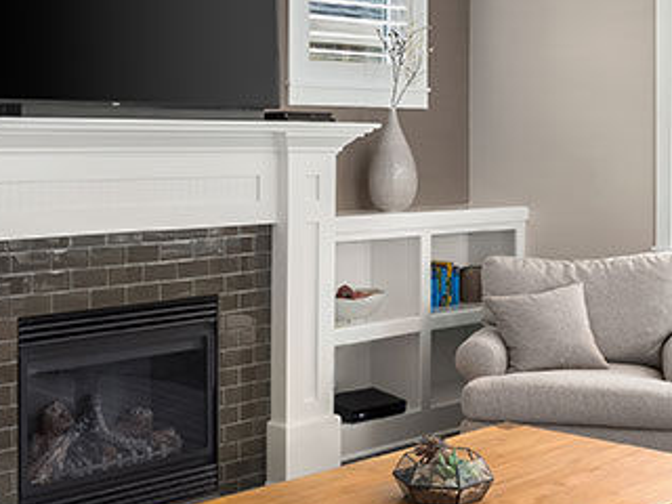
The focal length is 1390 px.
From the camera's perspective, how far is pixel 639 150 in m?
5.90

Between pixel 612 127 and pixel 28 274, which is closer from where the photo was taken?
pixel 28 274

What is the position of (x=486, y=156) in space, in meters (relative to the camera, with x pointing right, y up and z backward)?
(0.71, 0.45, -6.50)

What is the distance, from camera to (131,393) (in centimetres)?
478

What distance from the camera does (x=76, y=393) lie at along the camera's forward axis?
460cm

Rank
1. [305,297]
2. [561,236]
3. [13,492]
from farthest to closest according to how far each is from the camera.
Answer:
[561,236]
[305,297]
[13,492]

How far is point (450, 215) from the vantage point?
19.3 ft

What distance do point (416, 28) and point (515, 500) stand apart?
3.27 m

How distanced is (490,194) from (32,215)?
9.05ft

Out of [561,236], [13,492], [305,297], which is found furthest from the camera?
[561,236]

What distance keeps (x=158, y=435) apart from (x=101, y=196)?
2.97 feet

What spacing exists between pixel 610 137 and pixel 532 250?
664mm

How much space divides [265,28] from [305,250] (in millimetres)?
822

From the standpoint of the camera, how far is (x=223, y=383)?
4.99 metres

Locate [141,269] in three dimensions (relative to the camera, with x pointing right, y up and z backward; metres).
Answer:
(-0.65, -0.06, -4.67)

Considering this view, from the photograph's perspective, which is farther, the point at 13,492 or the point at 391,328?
the point at 391,328

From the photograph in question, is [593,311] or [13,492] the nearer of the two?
[13,492]

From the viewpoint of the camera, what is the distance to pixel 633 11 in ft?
19.3

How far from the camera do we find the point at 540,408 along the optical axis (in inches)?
195

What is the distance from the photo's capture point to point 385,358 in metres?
5.98

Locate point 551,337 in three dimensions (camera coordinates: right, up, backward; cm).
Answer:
(83, -33, -528)

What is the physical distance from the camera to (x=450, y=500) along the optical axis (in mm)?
3207

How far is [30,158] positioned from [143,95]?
0.50 m
